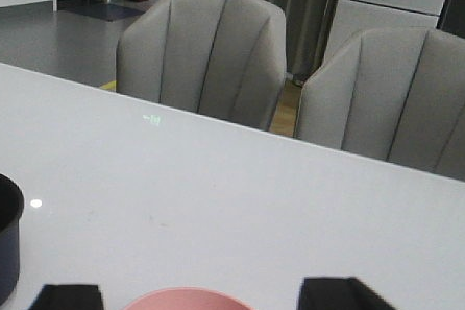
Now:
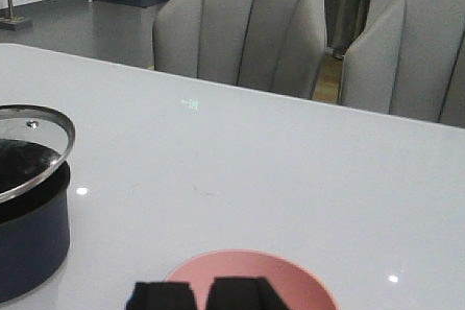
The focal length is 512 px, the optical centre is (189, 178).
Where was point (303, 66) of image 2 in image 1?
[263, 95]
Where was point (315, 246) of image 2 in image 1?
[266, 282]
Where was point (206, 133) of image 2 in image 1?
[166, 160]
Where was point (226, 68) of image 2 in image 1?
[188, 93]
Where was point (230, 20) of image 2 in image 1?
[195, 45]
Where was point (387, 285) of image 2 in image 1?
out of view
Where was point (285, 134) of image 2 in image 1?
[242, 165]
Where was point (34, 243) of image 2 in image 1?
out of view
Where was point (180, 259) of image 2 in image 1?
[133, 292]
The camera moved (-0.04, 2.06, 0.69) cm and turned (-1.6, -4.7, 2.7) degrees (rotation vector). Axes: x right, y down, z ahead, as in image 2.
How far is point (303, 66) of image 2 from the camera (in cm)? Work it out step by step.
Match in image 1: (263, 95)
Lens distortion: small
Corrected for the turn = (263, 95) rotated by (1.6, 4.7, -2.7) degrees = (303, 74)
Shift in y = 74 - 66 = 8 px, too small to triangulate
Depth by eye: about 125.1 cm
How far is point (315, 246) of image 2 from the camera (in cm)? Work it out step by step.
Match in image 1: (266, 282)
Lens distortion: small
Corrected for the turn = (266, 282) rotated by (1.6, 4.7, -2.7) degrees = (314, 264)
Shift in y = 264 - 246 = 18 px
Pixels from centre = 264 - 178 = 86 px
Depth = (focal length * move down - pixels from centre * move ahead) / shift = (512 * 2.06 - 86 * 0.69) / 18 = (1054.72 - 59.34) / 18 = 995.38 / 18 = 55.3 cm
